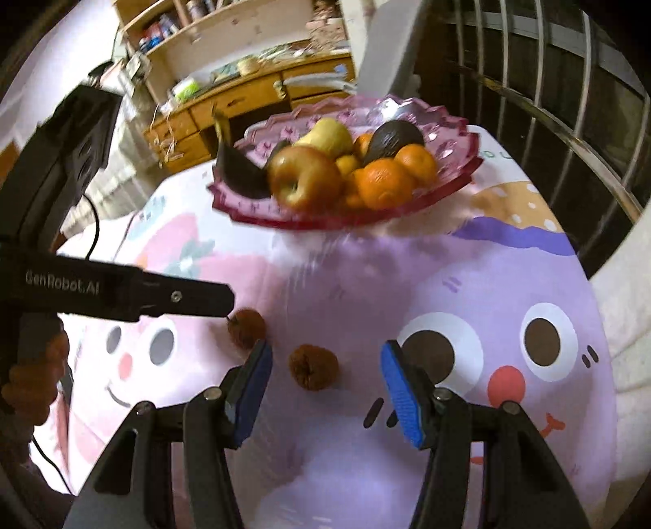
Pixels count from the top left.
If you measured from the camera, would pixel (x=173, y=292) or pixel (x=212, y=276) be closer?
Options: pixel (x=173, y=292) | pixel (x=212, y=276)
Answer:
pixel (x=173, y=292)
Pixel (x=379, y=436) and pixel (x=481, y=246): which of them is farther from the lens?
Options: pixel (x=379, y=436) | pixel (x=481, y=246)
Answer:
pixel (x=481, y=246)
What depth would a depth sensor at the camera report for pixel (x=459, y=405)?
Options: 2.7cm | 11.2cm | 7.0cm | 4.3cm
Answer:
7.0cm
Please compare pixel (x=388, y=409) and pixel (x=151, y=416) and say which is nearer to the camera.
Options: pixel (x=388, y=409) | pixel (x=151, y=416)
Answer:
pixel (x=151, y=416)
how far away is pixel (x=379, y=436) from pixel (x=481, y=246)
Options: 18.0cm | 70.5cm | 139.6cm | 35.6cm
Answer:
18.0cm
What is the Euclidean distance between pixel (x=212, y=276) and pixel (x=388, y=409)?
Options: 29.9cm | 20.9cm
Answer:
20.9cm
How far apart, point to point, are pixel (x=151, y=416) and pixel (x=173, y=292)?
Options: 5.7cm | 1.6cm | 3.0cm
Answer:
5.7cm
